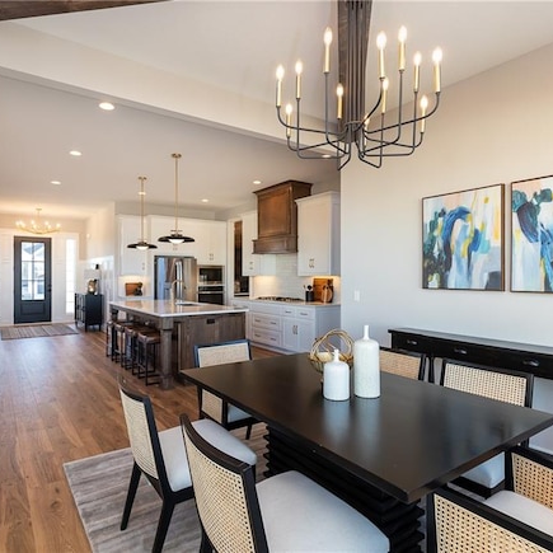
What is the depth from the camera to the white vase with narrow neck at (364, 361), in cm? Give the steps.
Edges: (366, 324), (366, 398)
True span parallel to the image plane ~ 35.1 cm
Apparent span = 398 - 324 = 74 px
Focal length ~ 390 px
Depth = focal length * true span / apparent span = 390 * 35.1 / 74 = 185.0 cm
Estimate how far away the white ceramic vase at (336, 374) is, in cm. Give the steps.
Edges: (335, 348), (335, 401)
True span parallel to the image plane ~ 24.2 cm
Apparent span = 401 - 348 = 53 px
Depth = focal length * true span / apparent span = 390 * 24.2 / 53 = 178.1 cm
